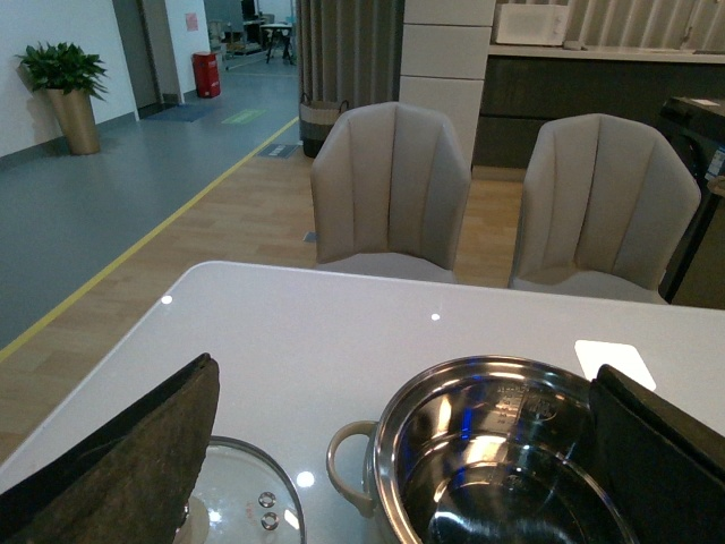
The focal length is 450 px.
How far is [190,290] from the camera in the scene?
2.586 feet

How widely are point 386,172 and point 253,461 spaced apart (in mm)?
1001

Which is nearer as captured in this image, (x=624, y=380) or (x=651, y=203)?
(x=624, y=380)

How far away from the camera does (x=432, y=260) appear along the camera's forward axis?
141.2 cm

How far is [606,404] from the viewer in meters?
0.094

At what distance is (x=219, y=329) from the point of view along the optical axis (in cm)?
69.3

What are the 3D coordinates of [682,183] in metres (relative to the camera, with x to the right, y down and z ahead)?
(0.815, -0.244, 1.140)

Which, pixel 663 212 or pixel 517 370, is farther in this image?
pixel 663 212

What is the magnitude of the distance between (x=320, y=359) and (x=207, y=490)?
23.0 centimetres

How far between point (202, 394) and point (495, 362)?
14.01 inches

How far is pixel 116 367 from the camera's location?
611 millimetres

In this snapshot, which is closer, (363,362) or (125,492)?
(125,492)

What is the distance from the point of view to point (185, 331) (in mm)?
686

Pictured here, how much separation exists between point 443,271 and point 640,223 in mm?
556

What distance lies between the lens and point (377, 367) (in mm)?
625

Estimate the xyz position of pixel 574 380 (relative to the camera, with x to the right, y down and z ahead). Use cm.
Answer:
(18.2, 8.6, 38.4)

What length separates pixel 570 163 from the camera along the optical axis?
3.970 ft
